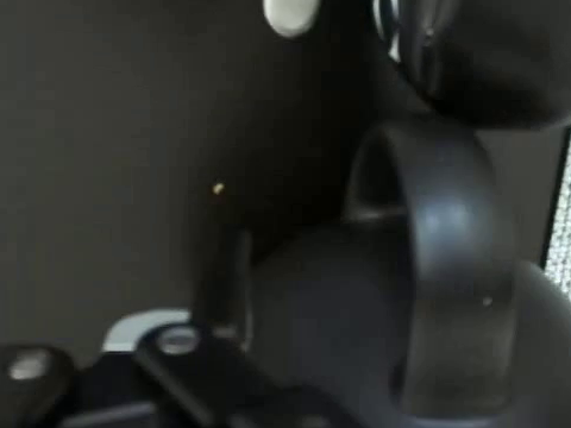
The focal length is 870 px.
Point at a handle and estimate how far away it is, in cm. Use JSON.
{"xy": [422, 171], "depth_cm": 15.7}
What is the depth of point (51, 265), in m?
0.243
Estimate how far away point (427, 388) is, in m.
0.152
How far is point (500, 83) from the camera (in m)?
0.176
